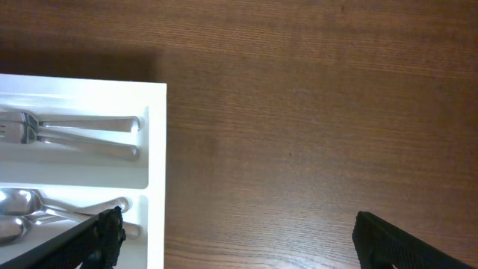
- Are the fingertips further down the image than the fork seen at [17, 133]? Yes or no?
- yes
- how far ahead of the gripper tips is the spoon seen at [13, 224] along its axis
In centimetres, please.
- approximately 15.3 centimetres
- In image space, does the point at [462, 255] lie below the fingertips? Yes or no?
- yes
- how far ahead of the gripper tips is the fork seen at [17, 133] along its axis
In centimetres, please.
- approximately 19.6 centimetres
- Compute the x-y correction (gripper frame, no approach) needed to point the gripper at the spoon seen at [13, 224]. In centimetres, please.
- left by 28.1 centimetres, then down by 15.8 centimetres
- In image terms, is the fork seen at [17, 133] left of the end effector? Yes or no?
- yes
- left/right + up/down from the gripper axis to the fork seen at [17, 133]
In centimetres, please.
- left by 27.2 centimetres, then down by 5.2 centimetres
